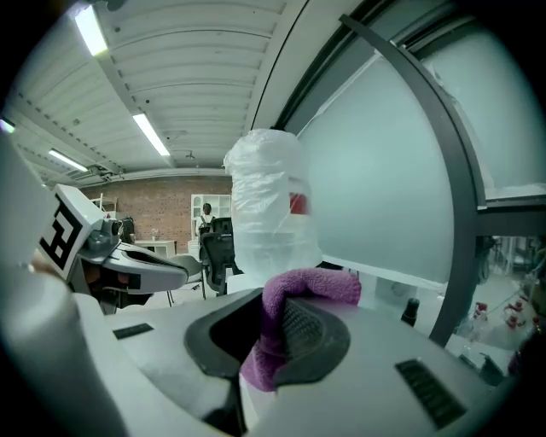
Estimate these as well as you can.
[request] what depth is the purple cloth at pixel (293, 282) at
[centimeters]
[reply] About 8.3 centimeters.
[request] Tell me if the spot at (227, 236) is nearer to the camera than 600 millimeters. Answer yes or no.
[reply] No.
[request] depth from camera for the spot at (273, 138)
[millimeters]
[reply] About 304 millimeters.
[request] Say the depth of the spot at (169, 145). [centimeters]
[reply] About 207.9 centimeters.
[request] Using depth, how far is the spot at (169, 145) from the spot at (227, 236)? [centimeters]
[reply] About 268.9 centimeters.
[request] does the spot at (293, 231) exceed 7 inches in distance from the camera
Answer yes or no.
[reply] Yes.
